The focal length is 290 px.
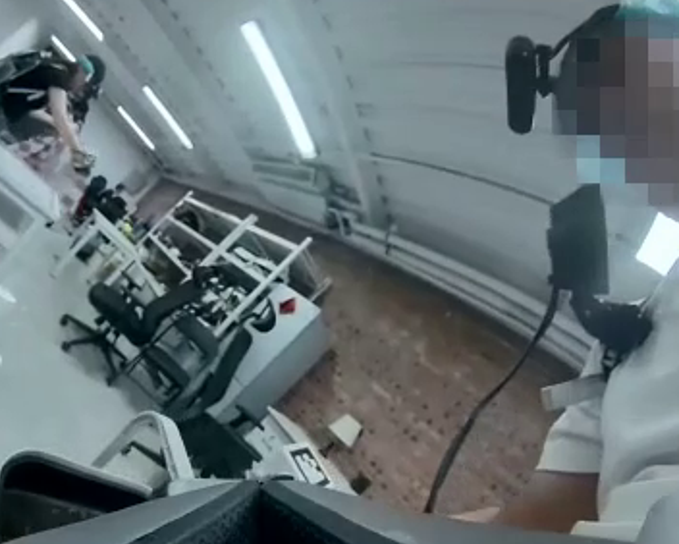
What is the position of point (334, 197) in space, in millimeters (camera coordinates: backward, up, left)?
(-3266, 804, 37)

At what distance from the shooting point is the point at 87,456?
79.9 centimetres

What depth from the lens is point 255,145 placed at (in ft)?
12.272

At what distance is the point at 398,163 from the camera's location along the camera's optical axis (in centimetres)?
255.3

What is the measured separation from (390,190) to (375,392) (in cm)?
182.9

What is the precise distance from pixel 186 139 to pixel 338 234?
9.981ft

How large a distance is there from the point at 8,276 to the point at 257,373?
2.062m

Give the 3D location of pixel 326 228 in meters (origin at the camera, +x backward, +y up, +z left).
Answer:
(-3.465, 0.501, 0.135)

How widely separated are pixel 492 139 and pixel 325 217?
186.5cm

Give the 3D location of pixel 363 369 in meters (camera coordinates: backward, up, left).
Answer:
(-2.374, -0.791, -0.222)

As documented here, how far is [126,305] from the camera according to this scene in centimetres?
168.0

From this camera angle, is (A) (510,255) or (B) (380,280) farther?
(B) (380,280)

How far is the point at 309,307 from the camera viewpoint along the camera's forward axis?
2.190 metres

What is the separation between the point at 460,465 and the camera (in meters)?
1.732

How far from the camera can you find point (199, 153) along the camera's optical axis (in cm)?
472.7

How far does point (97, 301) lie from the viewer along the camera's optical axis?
1485mm

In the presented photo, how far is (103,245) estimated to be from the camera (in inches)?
135.74

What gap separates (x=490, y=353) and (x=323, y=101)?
246.0 centimetres

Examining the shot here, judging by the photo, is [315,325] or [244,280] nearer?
[315,325]

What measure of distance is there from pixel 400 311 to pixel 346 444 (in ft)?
4.132
